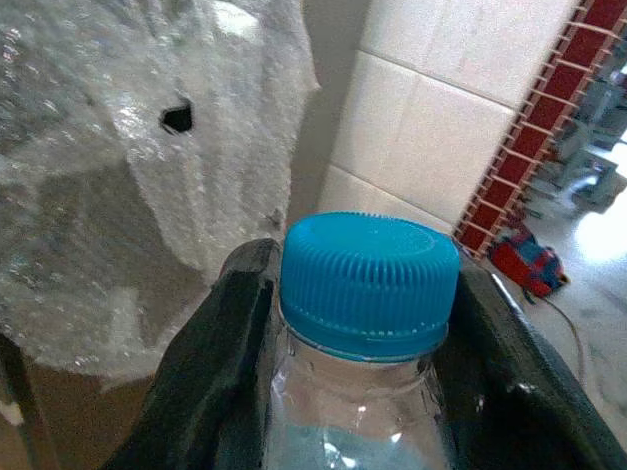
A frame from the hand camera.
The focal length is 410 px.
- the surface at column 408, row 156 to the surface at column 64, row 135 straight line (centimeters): 60
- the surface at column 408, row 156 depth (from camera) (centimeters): 73
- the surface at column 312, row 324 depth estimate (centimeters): 7
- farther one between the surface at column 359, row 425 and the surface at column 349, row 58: surface at column 349, row 58
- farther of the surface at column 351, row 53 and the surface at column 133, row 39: surface at column 351, row 53
